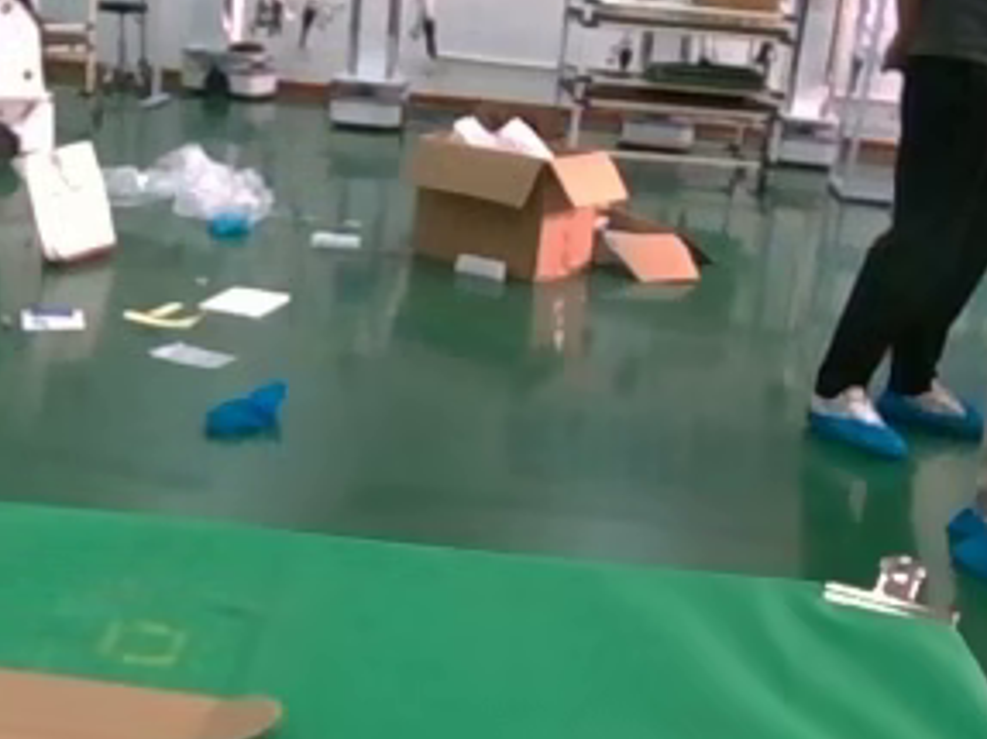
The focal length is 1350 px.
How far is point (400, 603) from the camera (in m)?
0.732
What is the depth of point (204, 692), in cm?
63.6
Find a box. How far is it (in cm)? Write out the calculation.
Position in the image: (490, 204)
Edge pixels: (417, 200), (595, 220)
Apparent size = sqrt((595 - 417)**2 + (220 - 200)**2) = 179 px
Real size ~ 59.3 cm
Distance = focal length * real size / apparent size = 1350 * 59.3 / 179 = 447.2 cm
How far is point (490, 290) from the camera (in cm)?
430.4
